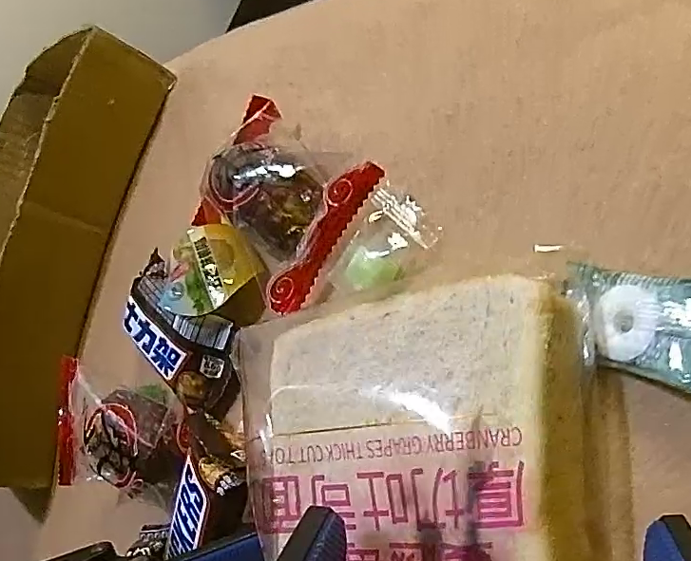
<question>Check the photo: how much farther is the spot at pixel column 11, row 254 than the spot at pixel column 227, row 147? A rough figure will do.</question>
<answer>7cm</answer>
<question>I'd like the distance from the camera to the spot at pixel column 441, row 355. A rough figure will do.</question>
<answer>12cm</answer>
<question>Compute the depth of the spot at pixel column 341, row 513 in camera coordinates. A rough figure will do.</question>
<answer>13cm</answer>
